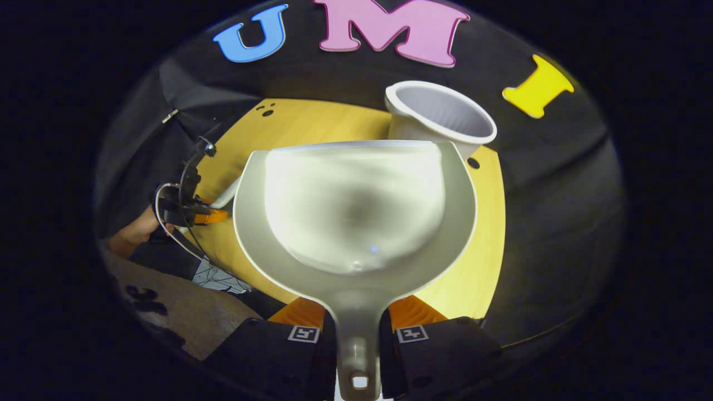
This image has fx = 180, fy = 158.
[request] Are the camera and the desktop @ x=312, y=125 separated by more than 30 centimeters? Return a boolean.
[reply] True
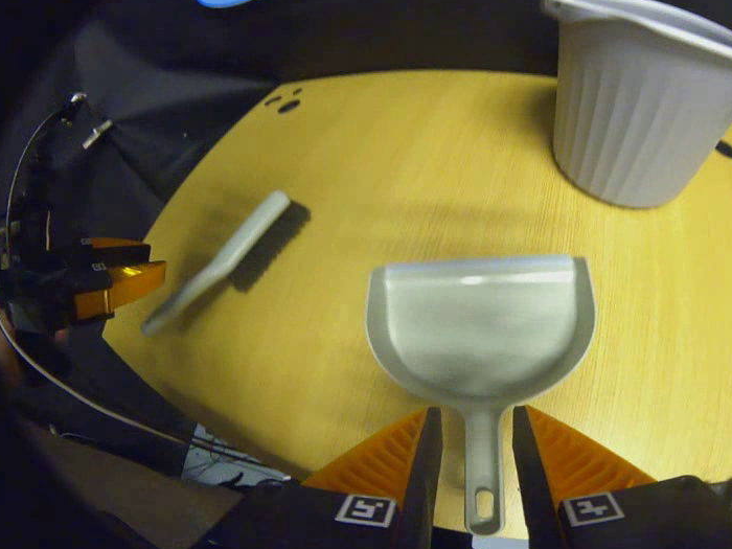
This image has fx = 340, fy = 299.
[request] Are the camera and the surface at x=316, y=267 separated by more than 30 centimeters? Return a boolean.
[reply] True
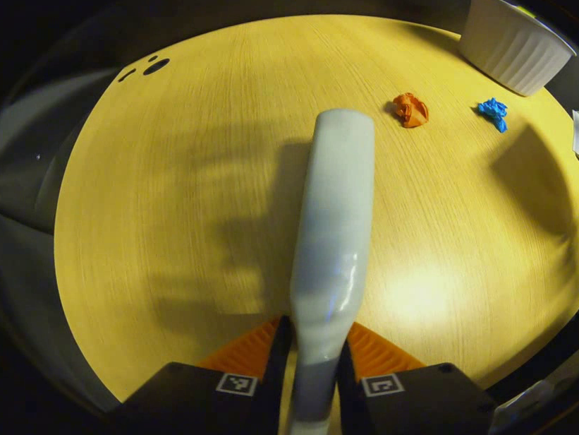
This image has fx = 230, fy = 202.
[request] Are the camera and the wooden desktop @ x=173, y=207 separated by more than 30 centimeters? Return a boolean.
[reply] False
